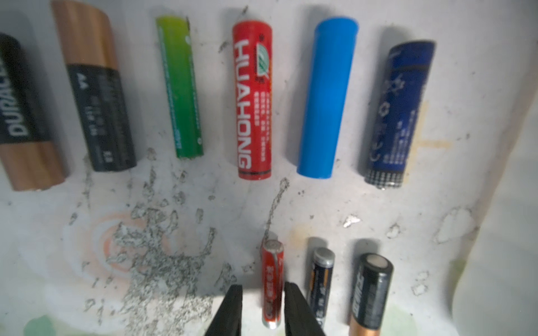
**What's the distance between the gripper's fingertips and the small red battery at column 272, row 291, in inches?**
0.3 inches

